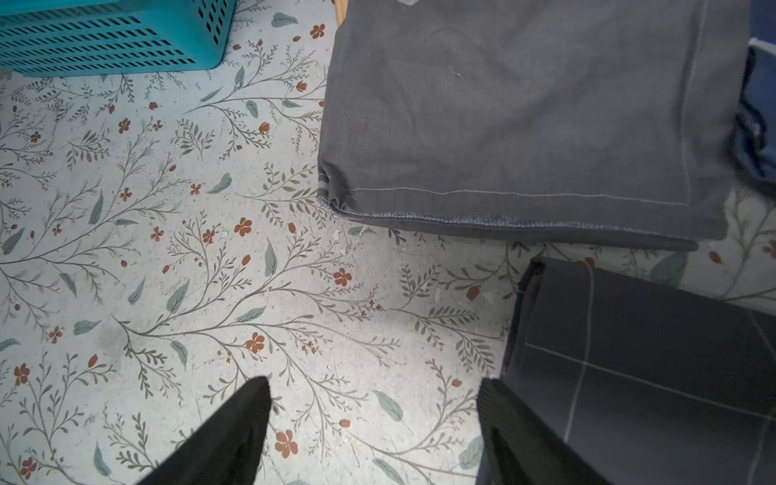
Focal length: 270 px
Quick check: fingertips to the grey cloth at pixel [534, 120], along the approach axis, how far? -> 6.0 in
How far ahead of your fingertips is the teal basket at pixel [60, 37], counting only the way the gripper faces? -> 9.9 in
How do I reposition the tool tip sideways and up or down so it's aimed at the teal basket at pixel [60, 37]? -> 12.2 in left / 5.3 in up
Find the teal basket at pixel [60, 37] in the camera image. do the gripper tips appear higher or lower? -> lower
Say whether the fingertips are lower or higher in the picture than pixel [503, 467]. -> higher
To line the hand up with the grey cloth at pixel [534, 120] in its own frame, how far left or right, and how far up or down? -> 4.5 in right / 2.8 in up
